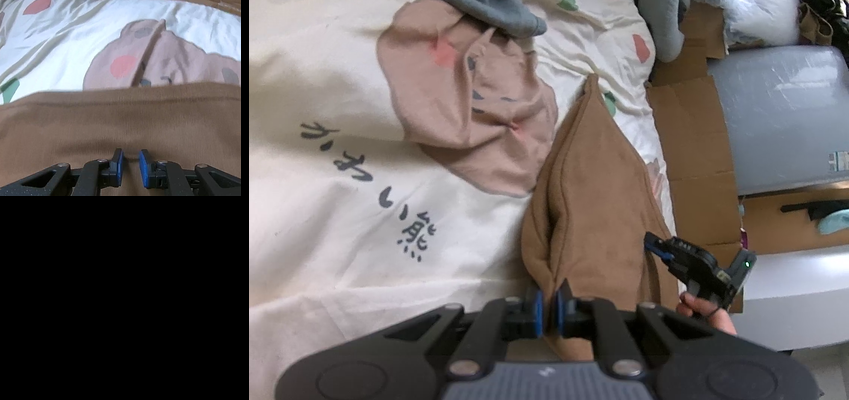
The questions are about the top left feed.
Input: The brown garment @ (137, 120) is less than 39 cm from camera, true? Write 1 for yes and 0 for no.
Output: 1
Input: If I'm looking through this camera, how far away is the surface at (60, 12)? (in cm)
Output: Approximately 35.5 cm.
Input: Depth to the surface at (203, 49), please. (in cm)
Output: Approximately 22.5 cm.
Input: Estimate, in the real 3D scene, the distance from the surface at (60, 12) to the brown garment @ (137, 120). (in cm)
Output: Approximately 31.3 cm.
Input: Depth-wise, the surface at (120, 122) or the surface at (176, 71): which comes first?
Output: The surface at (120, 122).
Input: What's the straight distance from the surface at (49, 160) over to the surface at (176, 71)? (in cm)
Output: Approximately 17.4 cm.
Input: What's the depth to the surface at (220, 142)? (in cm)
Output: Approximately 14.1 cm.
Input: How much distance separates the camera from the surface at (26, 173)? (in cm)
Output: Approximately 16.7 cm.
